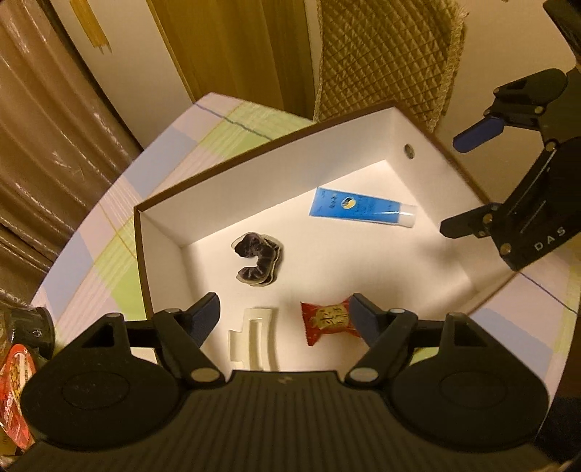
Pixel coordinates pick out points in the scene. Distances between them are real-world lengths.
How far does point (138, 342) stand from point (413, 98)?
2.649 feet

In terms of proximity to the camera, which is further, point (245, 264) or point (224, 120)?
point (224, 120)

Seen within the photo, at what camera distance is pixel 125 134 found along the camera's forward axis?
1.16 meters

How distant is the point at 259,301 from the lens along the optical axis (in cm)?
32.1

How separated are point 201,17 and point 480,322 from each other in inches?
29.28

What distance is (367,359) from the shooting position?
0.07 meters

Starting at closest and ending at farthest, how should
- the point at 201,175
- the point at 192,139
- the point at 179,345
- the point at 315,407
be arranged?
the point at 315,407 → the point at 179,345 → the point at 201,175 → the point at 192,139

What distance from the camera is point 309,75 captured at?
2.922 feet

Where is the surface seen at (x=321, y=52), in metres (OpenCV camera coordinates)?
(0.123, -0.620, 0.788)

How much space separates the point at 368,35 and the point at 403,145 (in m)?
0.51

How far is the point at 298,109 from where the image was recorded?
945 millimetres

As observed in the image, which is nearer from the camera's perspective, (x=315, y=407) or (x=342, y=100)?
(x=315, y=407)

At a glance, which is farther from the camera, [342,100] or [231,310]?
[342,100]

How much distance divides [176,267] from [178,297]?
0.166 feet

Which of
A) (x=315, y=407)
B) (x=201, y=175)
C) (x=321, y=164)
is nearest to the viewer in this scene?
(x=315, y=407)

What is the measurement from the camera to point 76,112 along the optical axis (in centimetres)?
88.4

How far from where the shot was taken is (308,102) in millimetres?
973

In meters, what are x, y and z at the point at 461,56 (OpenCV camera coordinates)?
(0.480, -0.478, 0.504)

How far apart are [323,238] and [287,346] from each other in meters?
0.14

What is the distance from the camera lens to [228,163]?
0.28 meters

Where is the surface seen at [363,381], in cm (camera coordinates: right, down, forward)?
(1.9, 3.5, 5.6)

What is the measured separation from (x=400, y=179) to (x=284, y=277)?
0.712 feet

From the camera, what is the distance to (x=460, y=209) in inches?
10.12
